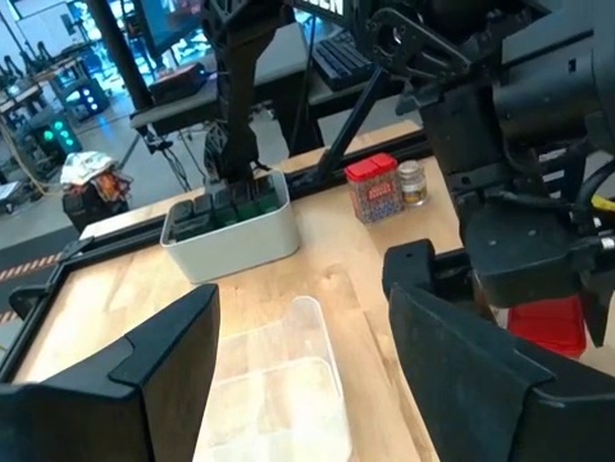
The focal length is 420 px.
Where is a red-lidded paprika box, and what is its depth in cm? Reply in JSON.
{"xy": [372, 177], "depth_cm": 57.3}
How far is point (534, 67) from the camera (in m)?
0.208
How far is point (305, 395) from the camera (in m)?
0.414
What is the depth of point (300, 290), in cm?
54.4
